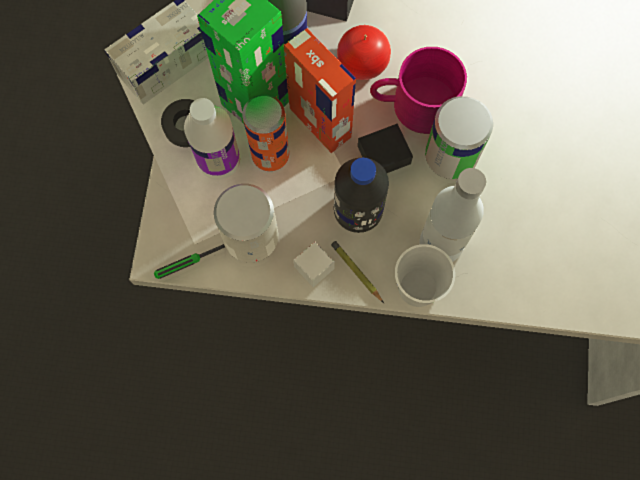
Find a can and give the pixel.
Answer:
(266, 132)

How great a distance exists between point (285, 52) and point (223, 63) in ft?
0.255

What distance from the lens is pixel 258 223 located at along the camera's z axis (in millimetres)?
958

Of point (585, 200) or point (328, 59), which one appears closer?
point (328, 59)

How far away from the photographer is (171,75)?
1117 mm

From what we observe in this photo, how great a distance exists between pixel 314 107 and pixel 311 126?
0.071 m

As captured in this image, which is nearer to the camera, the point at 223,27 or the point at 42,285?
the point at 223,27

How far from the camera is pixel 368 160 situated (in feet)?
3.097

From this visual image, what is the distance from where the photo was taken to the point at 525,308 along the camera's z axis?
3.406 feet

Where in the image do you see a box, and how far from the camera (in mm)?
[319, 90], 963 mm

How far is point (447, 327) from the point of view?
167.4 centimetres

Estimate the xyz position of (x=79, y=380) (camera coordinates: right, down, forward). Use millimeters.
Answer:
(-502, 293, 1646)

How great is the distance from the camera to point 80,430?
1617 millimetres

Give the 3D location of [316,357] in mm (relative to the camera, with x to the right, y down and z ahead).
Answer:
(-7, 247, 1657)

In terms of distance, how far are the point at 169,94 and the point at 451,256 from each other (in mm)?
463

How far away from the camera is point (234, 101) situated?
106.4 centimetres

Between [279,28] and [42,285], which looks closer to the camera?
[279,28]

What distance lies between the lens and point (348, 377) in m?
1.645

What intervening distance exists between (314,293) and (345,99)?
0.257 m
